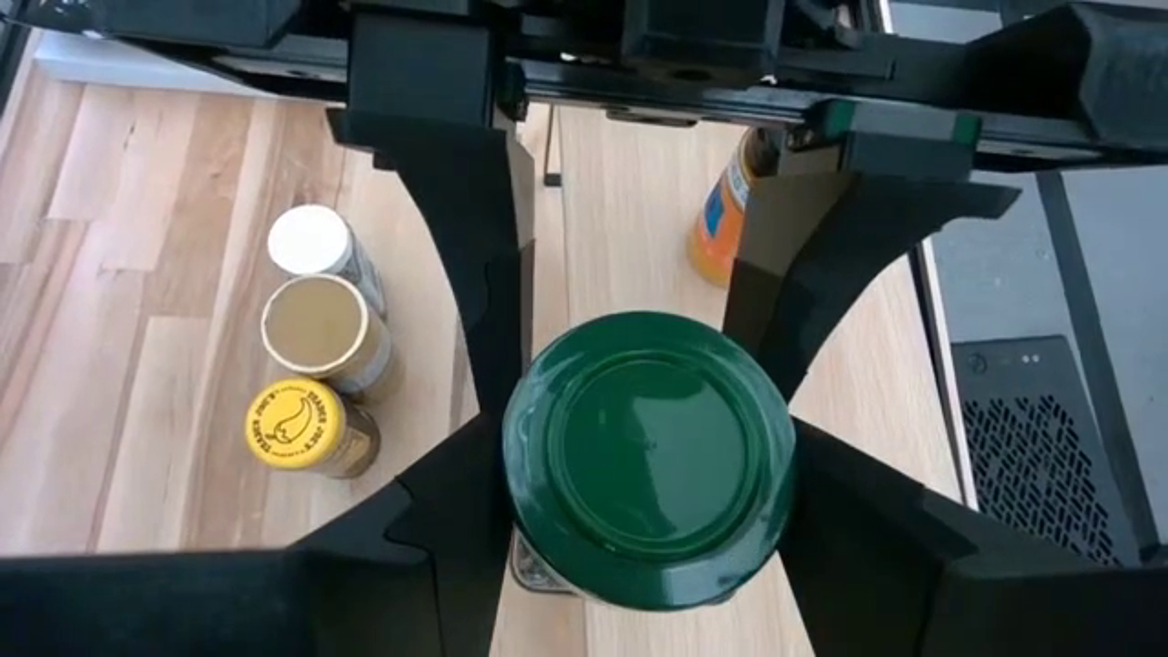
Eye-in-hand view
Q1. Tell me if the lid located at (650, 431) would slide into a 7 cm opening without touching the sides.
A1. Yes.

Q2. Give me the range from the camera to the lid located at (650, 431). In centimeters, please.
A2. 8.7 cm.

